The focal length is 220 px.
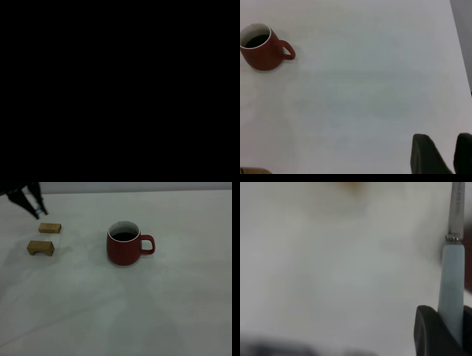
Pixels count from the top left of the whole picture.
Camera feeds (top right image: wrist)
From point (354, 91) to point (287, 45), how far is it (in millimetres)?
199

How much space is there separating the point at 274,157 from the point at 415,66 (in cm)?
39.9

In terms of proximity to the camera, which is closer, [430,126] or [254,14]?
[430,126]

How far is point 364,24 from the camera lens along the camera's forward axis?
649mm

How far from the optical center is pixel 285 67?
578 millimetres

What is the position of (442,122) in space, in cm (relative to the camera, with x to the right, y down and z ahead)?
(19.9, 7.6, 49.9)

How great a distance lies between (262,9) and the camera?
2.247 feet

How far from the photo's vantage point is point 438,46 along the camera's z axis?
60.4 centimetres

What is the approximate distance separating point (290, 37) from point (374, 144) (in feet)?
1.24

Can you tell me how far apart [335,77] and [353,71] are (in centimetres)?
4.8

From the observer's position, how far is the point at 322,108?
0.52 m

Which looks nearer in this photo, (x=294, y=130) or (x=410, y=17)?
(x=294, y=130)

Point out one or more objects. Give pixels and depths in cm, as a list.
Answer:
- cup (263, 54): 52.2 cm

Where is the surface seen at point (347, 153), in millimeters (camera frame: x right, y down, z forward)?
(-15, 137, 468)

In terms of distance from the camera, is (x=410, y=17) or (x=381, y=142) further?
(x=410, y=17)

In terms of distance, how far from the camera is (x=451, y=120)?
0.50 metres

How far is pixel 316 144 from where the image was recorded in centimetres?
47.9

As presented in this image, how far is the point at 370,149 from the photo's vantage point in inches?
18.59
